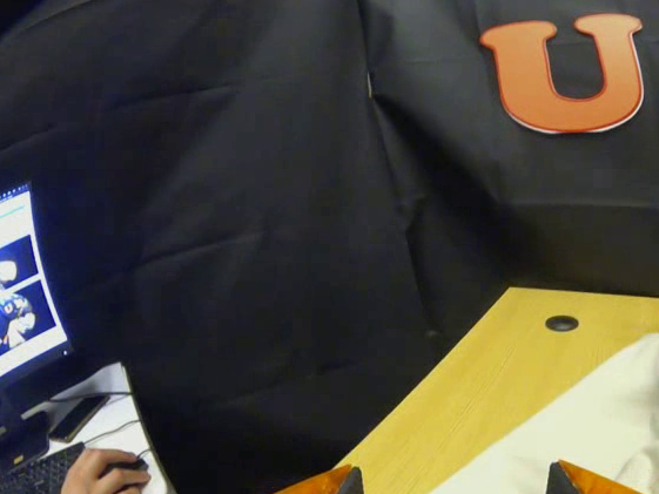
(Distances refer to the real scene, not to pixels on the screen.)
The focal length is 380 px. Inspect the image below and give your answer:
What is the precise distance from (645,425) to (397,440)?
0.25m

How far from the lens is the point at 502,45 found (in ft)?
1.93

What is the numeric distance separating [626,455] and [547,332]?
0.28m

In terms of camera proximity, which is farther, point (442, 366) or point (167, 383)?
point (167, 383)

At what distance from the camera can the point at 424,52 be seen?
0.70 m

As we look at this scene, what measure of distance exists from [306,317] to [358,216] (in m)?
0.27

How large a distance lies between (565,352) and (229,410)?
0.73 meters

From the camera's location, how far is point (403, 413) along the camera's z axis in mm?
368

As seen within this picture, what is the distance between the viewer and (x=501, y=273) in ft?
2.34

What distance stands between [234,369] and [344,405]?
0.29m

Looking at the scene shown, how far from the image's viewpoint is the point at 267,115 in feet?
2.45

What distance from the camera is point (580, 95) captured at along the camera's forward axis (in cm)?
50.0

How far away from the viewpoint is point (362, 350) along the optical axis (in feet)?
2.75

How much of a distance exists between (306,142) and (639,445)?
79.0 centimetres

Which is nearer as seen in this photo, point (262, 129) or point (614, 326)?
point (614, 326)

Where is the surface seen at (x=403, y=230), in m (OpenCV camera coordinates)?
(0.163, -0.043, 0.831)

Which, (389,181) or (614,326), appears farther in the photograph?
(389,181)

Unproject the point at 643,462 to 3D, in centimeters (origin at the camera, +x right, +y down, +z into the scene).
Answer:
(22.7, 18.3, 16.2)

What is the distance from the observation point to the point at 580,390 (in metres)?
0.29

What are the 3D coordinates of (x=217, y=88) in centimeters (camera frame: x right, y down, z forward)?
(-26.4, -38.2, 71.3)

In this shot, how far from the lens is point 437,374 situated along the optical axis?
0.43 metres
